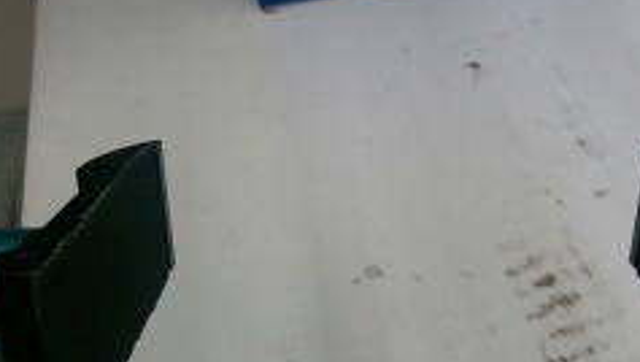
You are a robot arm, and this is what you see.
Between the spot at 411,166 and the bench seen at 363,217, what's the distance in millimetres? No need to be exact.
roughly 41 millimetres

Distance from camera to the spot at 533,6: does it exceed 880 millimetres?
no

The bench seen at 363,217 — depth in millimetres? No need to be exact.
roughly 298 millimetres

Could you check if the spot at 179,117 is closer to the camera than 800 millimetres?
yes

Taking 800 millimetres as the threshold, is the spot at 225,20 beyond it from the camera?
no

